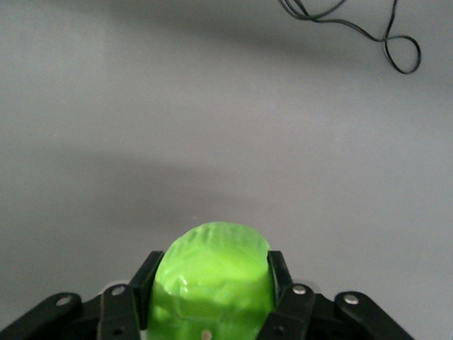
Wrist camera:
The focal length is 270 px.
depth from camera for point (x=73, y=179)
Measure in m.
0.498 m

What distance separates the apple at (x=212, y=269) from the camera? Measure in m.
0.139 m

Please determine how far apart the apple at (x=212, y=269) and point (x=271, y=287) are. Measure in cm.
3.3 cm

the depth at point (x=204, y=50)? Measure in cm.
45.2 cm

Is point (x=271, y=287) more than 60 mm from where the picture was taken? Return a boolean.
True

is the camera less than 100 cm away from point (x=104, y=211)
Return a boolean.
True

